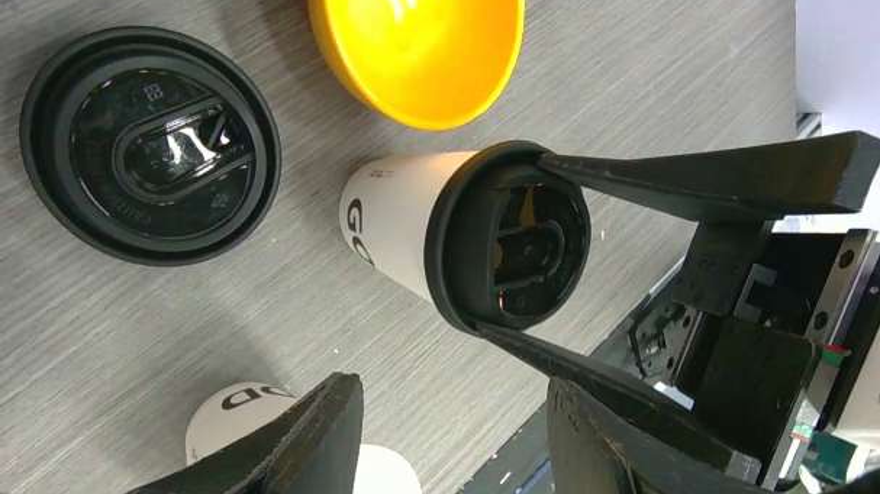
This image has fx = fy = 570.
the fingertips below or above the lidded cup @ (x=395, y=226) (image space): below
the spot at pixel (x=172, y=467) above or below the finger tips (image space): below
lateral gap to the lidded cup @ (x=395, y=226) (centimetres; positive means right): -2.8
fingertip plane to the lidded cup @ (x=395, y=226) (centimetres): 11.5
